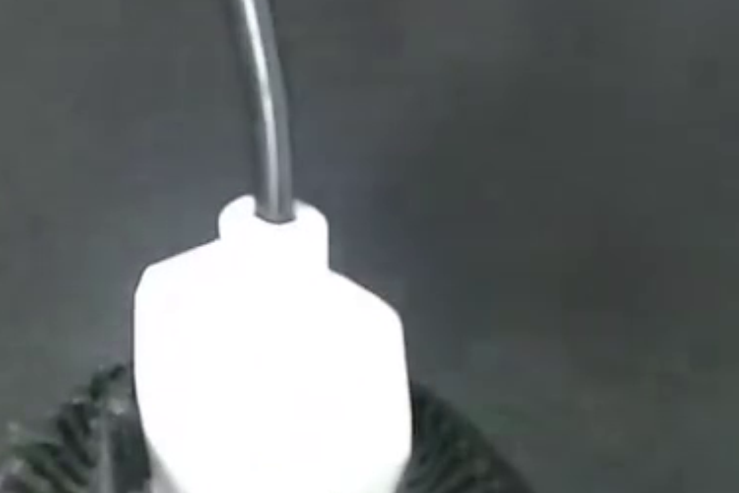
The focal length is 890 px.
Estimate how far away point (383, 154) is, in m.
0.153
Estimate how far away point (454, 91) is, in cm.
14.8
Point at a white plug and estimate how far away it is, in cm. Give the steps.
Position in the image: (290, 484)
Endpoints: (154, 471), (408, 429)
Size in the image = sqrt((408 - 154)**2 + (471 - 429)**2) = 257 px
Real size ~ 3.2 cm
Depth = focal length * real size / size in the image = 890 * 3.2 / 257 = 11.1 cm
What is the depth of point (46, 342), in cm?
17.1
